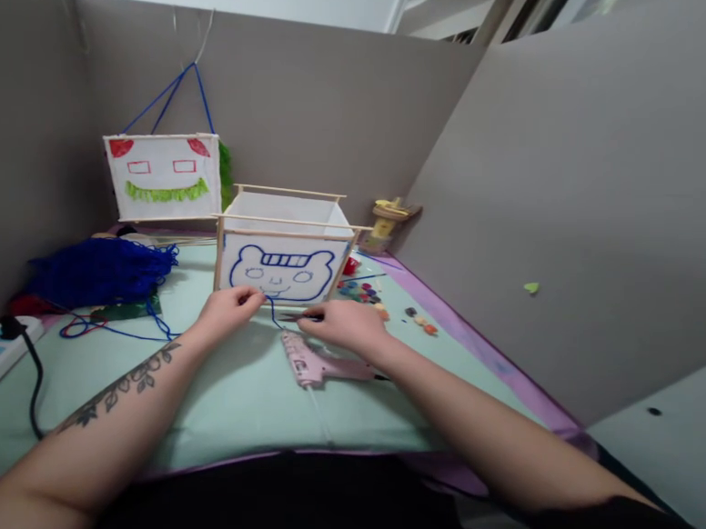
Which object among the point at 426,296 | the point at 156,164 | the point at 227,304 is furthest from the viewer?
the point at 426,296

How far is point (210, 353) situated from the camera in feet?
1.106

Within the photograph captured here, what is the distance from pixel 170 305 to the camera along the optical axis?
1.411 ft

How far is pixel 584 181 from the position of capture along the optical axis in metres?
0.654

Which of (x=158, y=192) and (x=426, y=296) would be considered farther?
(x=426, y=296)

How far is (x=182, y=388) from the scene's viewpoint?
0.960 feet

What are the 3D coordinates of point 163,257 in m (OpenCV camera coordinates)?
(-0.337, -0.010, 0.451)

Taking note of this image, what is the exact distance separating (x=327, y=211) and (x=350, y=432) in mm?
461

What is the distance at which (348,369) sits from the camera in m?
0.433

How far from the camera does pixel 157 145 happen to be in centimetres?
38.6

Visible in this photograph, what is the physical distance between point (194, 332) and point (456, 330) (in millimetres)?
472

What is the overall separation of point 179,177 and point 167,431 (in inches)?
18.63

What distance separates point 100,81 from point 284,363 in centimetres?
75.7

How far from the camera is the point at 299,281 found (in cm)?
47.9

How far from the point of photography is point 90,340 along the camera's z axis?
31.8cm

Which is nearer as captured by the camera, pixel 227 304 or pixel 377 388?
pixel 227 304

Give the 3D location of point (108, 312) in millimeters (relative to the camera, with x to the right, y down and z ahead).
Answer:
(-365, 107, 359)

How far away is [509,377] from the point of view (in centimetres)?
55.9

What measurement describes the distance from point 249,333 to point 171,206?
330 mm

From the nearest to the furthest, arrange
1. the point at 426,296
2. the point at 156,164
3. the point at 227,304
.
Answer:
the point at 227,304 < the point at 156,164 < the point at 426,296

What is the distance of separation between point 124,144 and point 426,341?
0.682m

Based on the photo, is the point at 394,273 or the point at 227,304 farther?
the point at 394,273

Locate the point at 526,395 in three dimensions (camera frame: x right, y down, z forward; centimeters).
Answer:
(22.2, 23.8, 53.7)
